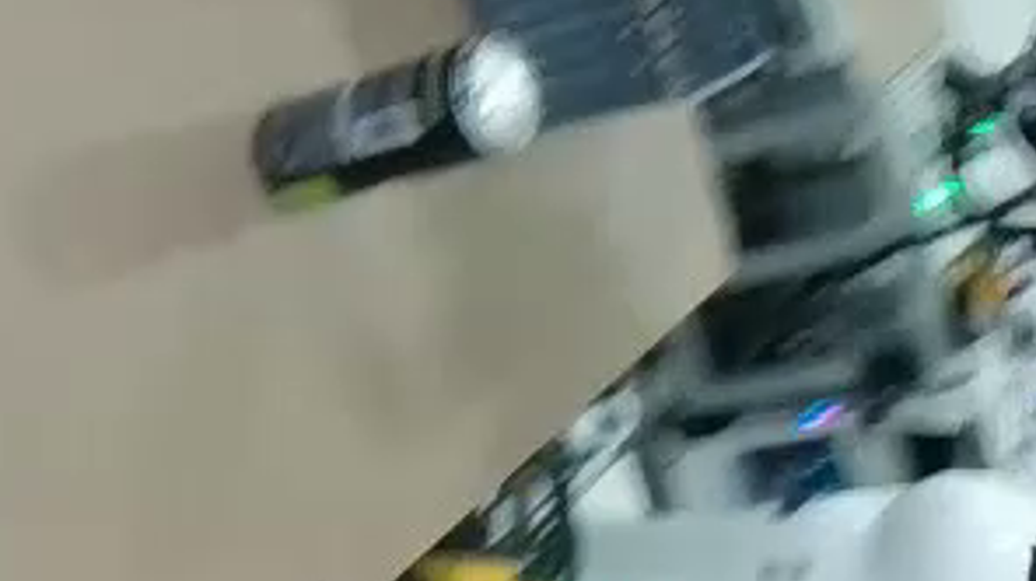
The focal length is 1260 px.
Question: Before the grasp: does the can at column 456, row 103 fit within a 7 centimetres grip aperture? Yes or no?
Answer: Yes

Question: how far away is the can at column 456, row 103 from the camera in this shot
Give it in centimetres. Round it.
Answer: I'd say 57 centimetres.

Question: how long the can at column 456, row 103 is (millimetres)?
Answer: I'd say 151 millimetres.

